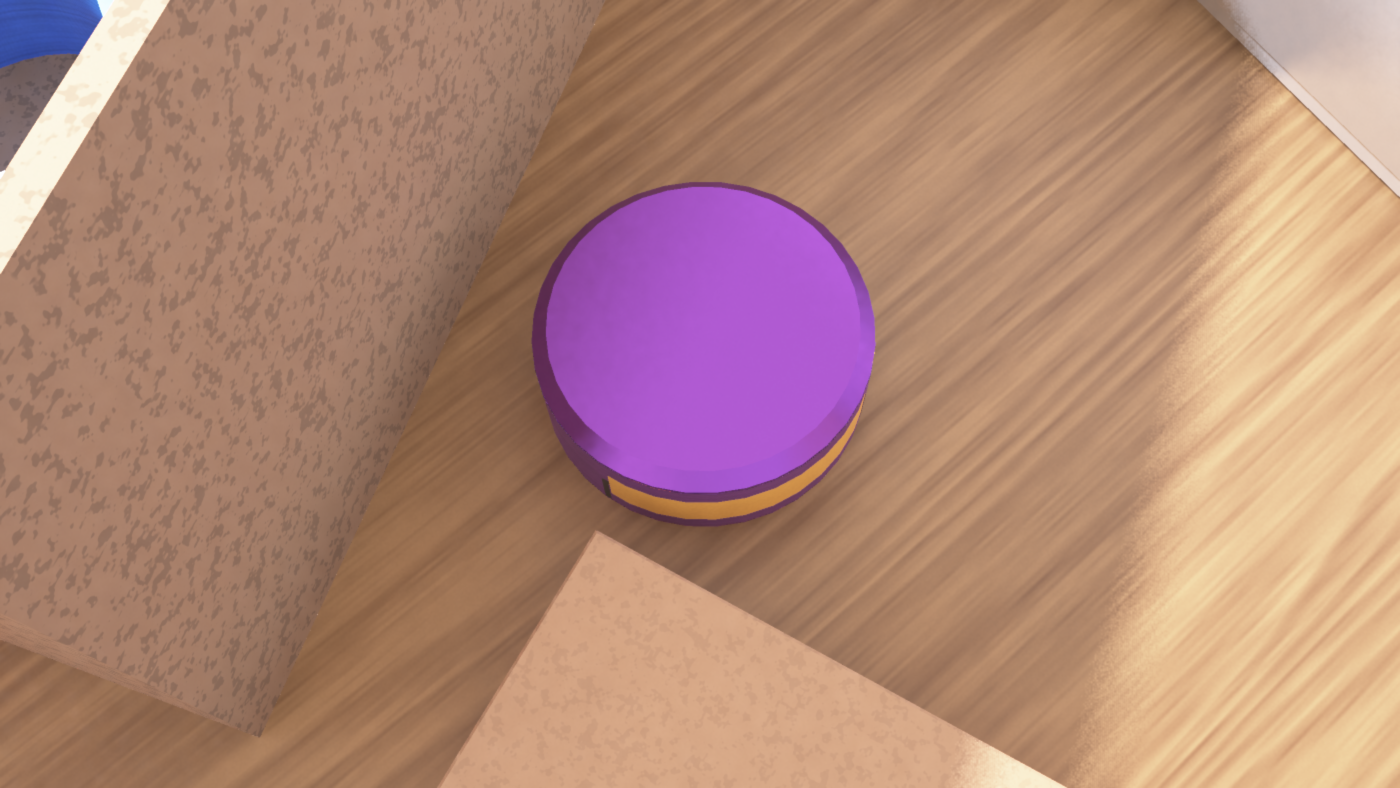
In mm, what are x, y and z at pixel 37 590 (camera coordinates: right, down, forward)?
(-107, 32, 219)

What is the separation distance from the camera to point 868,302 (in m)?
0.34

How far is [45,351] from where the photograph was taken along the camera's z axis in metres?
0.20

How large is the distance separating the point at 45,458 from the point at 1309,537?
0.29 meters

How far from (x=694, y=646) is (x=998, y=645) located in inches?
3.12

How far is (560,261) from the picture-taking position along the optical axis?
1.119ft

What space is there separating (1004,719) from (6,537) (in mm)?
224

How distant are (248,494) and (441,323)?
0.304 feet

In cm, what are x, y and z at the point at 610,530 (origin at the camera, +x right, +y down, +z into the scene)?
(-2.3, 3.5, 34.8)

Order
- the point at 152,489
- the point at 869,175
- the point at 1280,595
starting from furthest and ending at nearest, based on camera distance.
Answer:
the point at 869,175 > the point at 1280,595 > the point at 152,489

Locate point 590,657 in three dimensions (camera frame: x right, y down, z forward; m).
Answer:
(-0.025, 0.060, 0.310)

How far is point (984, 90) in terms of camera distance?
0.40 meters

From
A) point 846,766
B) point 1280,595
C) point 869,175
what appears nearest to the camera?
point 846,766

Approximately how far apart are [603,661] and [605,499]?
0.05 meters

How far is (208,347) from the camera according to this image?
0.813ft

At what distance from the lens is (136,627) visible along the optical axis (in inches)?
10.01

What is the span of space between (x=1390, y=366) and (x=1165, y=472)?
0.07m

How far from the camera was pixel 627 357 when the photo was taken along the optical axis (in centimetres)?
32.9

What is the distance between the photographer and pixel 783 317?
0.33m

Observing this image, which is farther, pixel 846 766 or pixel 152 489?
pixel 846 766

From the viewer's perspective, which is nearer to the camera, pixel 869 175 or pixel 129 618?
pixel 129 618

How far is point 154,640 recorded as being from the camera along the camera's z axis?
10.34 inches

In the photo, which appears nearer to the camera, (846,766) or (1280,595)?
(846,766)
